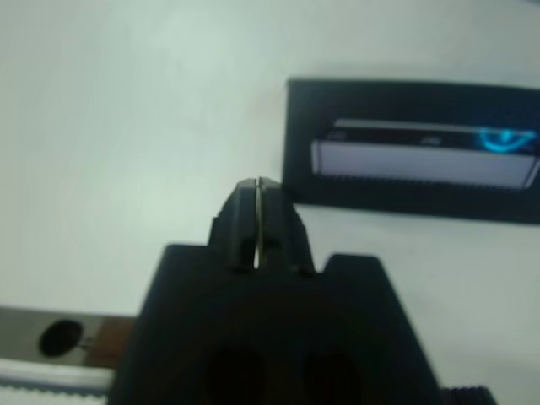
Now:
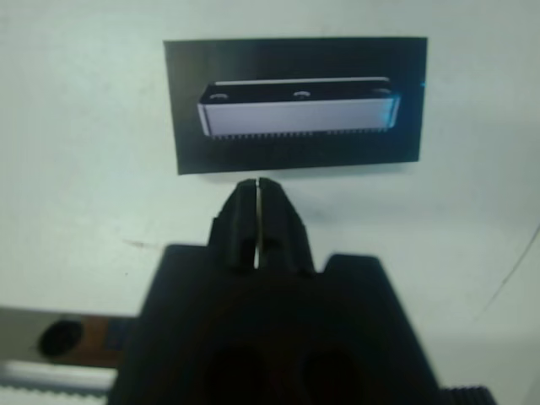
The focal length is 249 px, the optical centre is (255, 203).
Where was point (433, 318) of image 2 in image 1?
[506, 376]
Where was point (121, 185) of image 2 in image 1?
[217, 195]
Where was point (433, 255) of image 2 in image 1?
[527, 316]
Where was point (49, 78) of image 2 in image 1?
[165, 87]
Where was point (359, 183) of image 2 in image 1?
[467, 230]
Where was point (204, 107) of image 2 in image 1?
[319, 144]
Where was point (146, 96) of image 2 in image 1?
[253, 113]
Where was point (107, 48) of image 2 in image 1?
[223, 61]
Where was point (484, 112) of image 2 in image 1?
out of view
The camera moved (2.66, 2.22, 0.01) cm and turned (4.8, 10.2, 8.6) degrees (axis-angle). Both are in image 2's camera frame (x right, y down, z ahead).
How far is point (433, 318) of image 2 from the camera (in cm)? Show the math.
In image 1: (506, 376)
Lens distortion: too large to triangulate
Depth by eye ≈ 16.6 cm
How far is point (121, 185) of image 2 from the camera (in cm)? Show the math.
In image 1: (217, 195)
Lens distortion: small
Without the rotation = (217, 195) rotated by (-4.8, -10.2, -8.6) degrees = (171, 225)
Disparity in x = 171 - 121 = 50 px
Pixels from centre = 171 - 255 = -84 px
Depth = (focal length · move right - pixels from centre · move ahead) / disparity = (249 · 2.66 - (-84) · 0.01) / 50 = (662.34 - (-0.84)) / 50 = 663.18 / 50 = 13.3 cm
